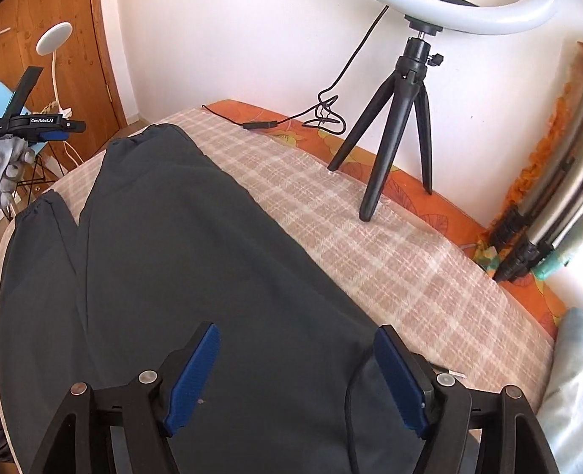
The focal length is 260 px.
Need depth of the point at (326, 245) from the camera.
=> Approx. 25.0 cm.
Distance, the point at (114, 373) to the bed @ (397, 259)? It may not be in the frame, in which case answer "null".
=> Approx. 27.4 cm.
